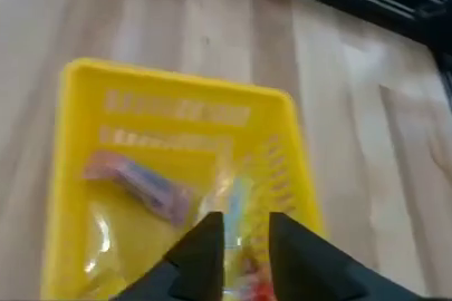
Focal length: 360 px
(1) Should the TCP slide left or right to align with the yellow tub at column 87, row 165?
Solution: left
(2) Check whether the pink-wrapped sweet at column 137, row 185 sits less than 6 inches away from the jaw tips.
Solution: yep
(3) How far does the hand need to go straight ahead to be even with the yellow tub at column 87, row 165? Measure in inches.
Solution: 3 inches
